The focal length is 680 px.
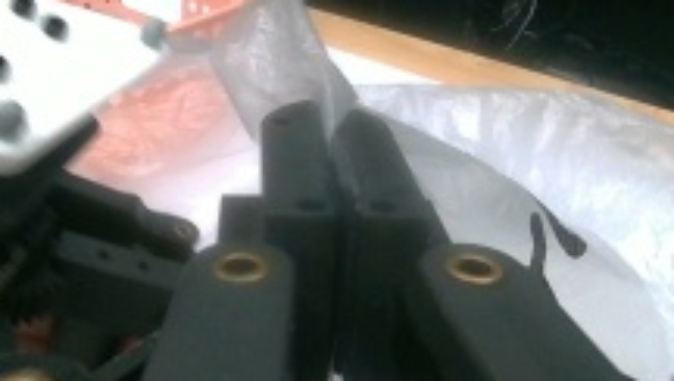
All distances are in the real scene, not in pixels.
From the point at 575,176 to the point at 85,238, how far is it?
253 mm

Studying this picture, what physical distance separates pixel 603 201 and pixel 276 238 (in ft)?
0.933

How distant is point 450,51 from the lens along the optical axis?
567 millimetres

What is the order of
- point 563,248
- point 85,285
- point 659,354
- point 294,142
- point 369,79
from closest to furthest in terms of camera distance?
point 294,142
point 85,285
point 659,354
point 563,248
point 369,79

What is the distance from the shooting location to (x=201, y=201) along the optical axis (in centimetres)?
34.8

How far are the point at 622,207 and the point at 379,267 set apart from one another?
27.8 cm

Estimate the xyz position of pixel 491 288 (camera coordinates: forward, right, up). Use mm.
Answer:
(73, 16, -10)

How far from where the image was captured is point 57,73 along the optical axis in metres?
0.112

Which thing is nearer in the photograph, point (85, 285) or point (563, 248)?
point (85, 285)

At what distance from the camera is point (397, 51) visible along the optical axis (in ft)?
1.848

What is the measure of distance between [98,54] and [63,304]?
0.233 feet

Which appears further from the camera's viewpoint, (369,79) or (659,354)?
(369,79)

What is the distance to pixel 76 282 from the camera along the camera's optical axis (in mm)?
160

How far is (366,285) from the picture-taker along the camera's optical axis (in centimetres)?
8.2

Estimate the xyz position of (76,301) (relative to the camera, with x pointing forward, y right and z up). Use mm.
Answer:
(163, -64, -27)

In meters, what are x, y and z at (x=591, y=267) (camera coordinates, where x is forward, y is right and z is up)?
(0.307, 0.108, -0.032)

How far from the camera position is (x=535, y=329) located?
0.219 feet

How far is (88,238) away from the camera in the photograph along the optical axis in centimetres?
16.4

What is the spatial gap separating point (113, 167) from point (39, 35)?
0.260 m

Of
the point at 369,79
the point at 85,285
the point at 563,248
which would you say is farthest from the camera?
the point at 369,79

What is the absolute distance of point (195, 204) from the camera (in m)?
0.345

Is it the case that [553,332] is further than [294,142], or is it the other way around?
[294,142]

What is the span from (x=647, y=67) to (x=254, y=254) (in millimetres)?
1906
